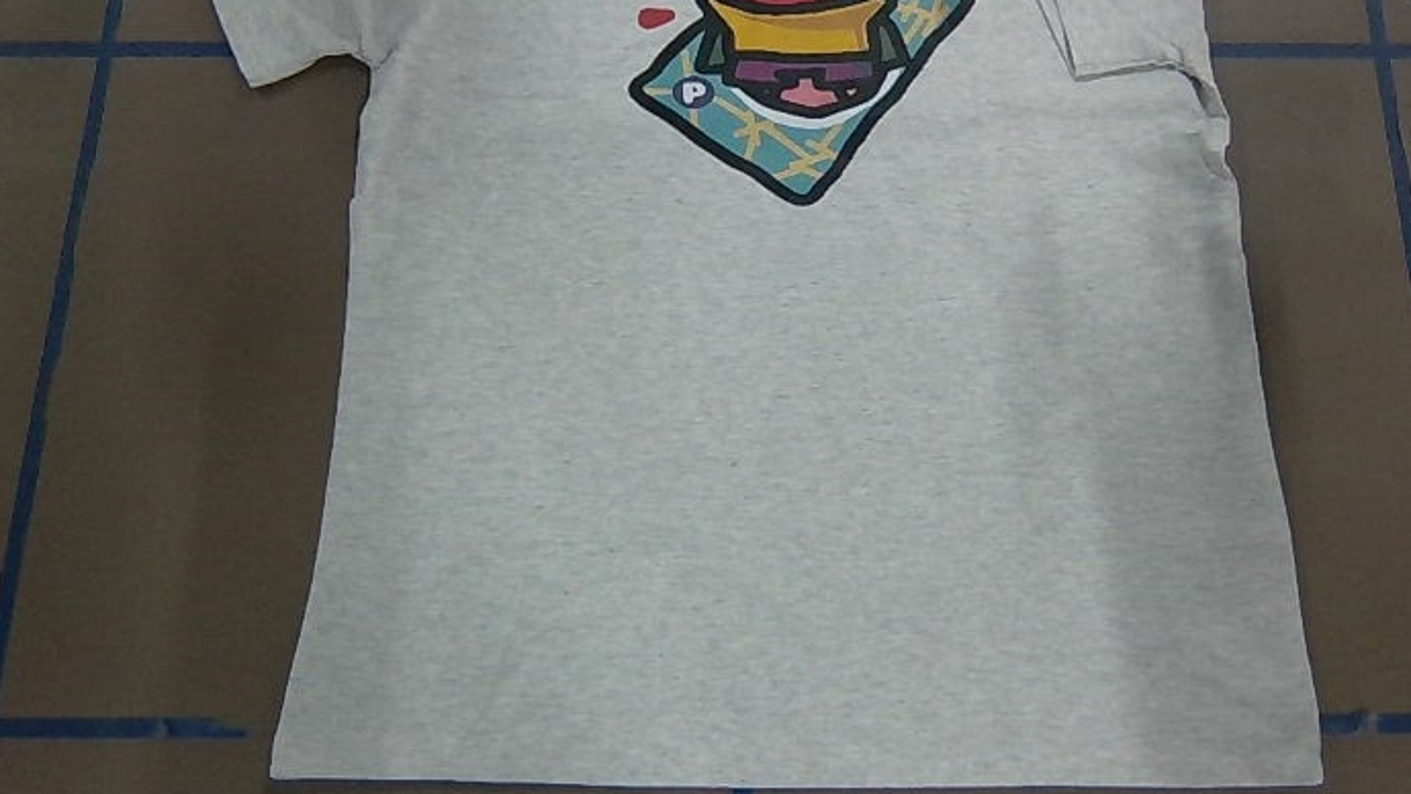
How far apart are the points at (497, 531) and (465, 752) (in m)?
0.115
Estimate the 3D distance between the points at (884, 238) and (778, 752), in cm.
29.4
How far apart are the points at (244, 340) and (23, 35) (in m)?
0.258
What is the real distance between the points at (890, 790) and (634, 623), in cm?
16.0
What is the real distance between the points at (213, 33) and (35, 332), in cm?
20.9
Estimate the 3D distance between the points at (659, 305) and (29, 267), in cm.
37.4
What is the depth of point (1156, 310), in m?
0.841
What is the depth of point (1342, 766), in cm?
75.3
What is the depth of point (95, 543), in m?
0.789
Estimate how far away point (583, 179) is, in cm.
86.2
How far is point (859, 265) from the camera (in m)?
0.850
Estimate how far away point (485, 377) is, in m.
0.821
